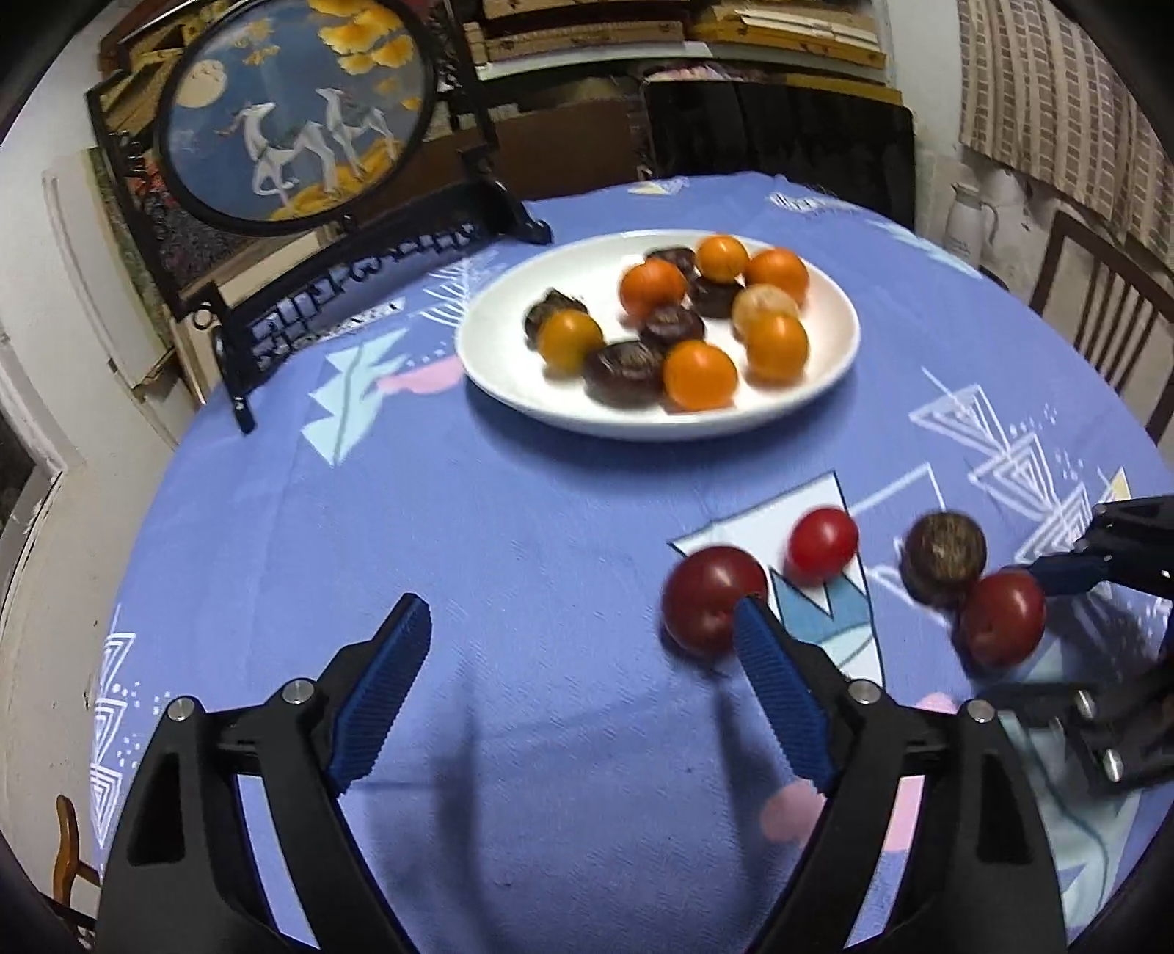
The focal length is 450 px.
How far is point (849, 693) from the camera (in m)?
0.069
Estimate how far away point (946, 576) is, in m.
0.131
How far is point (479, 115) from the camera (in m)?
0.385
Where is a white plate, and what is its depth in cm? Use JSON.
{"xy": [585, 269], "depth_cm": 34.4}
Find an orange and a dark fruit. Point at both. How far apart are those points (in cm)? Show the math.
Orange: pixel (698, 372), depth ~ 20.1 cm
Dark fruit: pixel (706, 584), depth ~ 13.7 cm
Gap in the image plane ~ 8.5 cm
Depth gap = 20.1 - 13.7 = 6.4 cm
Total distance = sqrt(gap in the image plane**2 + depth gap**2) = sqrt(8.5**2 + 6.4**2) = 10.6 cm
